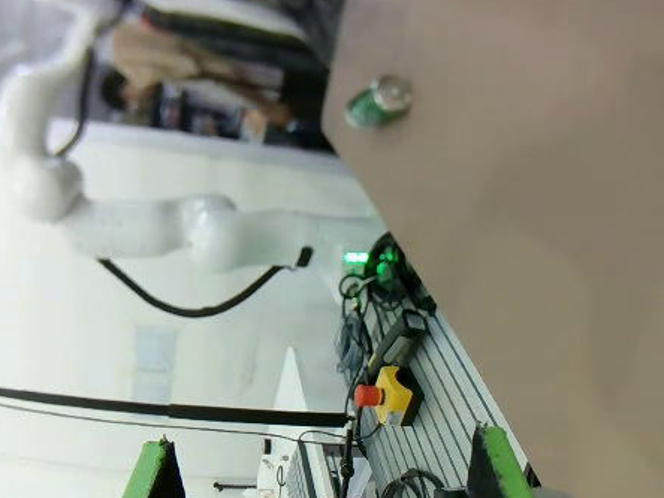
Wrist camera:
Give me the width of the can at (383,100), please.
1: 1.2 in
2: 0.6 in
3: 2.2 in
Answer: 3: 2.2 in
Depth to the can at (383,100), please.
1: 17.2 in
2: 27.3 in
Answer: 2: 27.3 in
